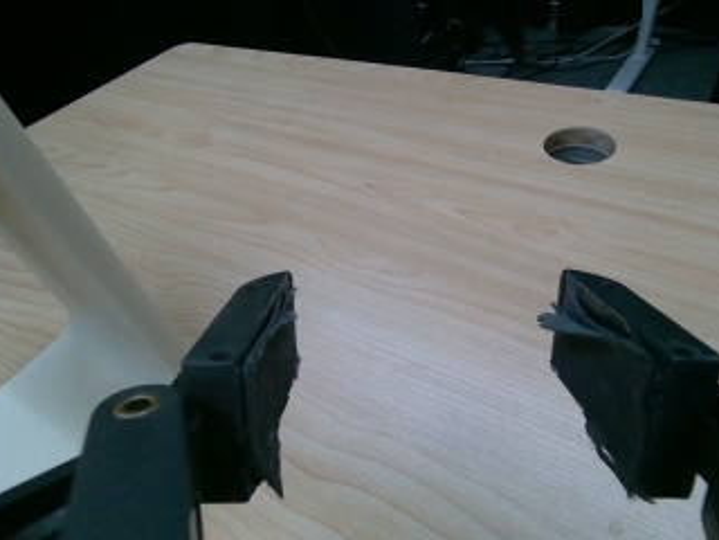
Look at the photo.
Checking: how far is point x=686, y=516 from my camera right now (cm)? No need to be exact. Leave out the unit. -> 18
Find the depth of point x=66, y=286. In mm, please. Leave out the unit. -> 223
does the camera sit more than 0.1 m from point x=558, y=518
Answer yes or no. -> yes
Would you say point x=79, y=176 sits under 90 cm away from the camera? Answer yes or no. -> yes
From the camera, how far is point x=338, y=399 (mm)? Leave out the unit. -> 241
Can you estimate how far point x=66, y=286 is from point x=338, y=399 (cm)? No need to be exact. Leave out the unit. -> 13
